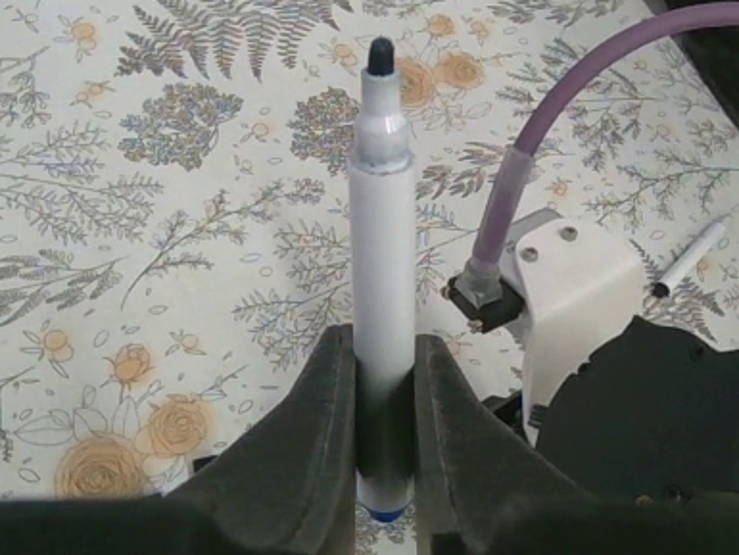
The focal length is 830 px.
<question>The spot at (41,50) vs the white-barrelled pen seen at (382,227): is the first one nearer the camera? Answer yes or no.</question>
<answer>No.</answer>
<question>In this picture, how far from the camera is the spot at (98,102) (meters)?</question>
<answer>0.470</answer>
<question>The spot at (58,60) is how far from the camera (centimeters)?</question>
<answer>47.7</answer>
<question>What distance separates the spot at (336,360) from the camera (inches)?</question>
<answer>4.9</answer>
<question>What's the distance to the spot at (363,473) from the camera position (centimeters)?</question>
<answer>13.1</answer>
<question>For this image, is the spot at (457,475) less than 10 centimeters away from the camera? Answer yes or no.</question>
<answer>Yes.</answer>
